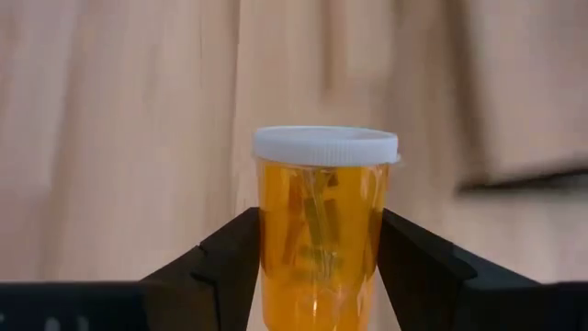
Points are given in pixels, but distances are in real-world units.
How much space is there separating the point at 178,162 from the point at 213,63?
83 millimetres

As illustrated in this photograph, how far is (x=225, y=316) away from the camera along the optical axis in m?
0.066

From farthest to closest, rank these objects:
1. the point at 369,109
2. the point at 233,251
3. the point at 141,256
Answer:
1. the point at 369,109
2. the point at 141,256
3. the point at 233,251

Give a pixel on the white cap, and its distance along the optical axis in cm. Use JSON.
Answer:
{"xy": [323, 145], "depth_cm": 7.6}

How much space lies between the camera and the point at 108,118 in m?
0.230

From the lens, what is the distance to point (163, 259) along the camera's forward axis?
0.216 meters

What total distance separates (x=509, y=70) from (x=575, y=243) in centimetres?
14.5

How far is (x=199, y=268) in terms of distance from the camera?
2.46 inches

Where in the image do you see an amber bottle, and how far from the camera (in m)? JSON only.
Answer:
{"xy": [321, 229], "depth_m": 0.082}

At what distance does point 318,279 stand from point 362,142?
4.1 cm

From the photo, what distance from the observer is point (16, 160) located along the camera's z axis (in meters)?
0.223

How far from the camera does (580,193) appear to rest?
0.769 ft

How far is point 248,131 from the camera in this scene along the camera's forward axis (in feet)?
0.763

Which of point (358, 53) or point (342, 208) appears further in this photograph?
point (358, 53)

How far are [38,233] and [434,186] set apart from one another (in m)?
0.297

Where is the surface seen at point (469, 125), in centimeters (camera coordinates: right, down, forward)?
(14.4, -3.3, 24.0)

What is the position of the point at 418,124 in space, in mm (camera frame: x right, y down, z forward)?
(102, -33, 239)

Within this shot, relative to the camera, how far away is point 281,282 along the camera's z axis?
9.1cm

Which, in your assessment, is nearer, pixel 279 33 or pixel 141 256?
pixel 141 256
